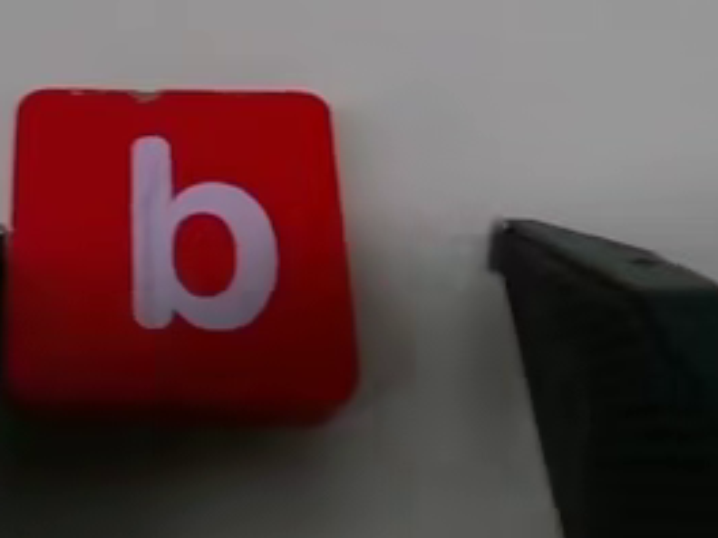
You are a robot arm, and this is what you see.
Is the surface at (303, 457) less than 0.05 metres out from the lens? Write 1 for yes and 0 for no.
0
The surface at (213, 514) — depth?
roughly 0.099 metres
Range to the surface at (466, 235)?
roughly 0.116 metres
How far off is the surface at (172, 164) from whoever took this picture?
roughly 0.098 metres
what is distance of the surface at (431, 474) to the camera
roughly 0.105 metres
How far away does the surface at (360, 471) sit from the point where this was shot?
roughly 0.104 metres
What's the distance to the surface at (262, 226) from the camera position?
roughly 0.098 metres
